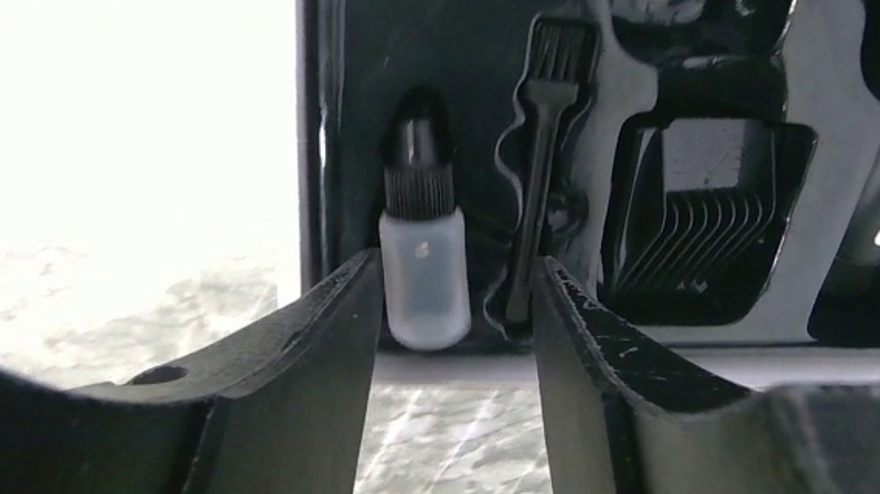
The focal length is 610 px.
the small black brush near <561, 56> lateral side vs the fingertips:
Right
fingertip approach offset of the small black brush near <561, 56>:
30 mm
